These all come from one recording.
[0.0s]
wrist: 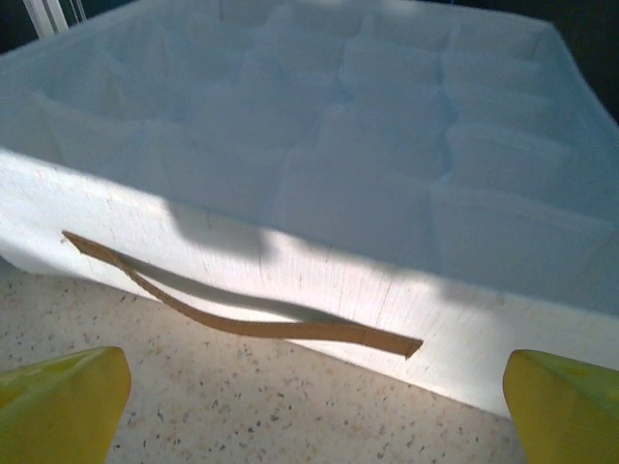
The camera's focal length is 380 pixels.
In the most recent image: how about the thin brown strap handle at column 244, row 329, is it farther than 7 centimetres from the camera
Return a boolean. true
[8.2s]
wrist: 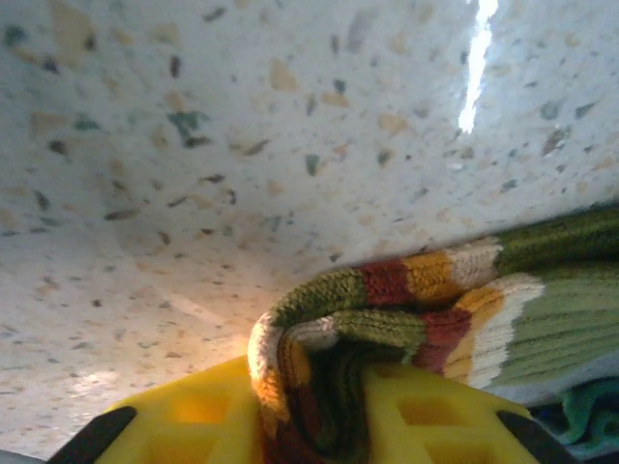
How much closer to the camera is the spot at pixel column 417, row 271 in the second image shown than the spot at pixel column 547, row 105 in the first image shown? 17.7 centimetres
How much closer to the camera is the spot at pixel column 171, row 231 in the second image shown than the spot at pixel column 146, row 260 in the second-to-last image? 11.4 centimetres
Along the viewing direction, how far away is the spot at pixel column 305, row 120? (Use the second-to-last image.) 24.0 centimetres
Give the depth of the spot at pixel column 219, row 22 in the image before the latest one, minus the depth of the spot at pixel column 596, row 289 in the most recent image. 24.2 centimetres
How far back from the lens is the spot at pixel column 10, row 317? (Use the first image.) 21.3 centimetres
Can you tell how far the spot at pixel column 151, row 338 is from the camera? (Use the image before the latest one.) 20.9 centimetres
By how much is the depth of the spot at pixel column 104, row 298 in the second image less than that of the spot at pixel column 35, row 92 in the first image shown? 13.2 centimetres
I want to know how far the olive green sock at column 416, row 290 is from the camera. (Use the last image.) 7.6 centimetres
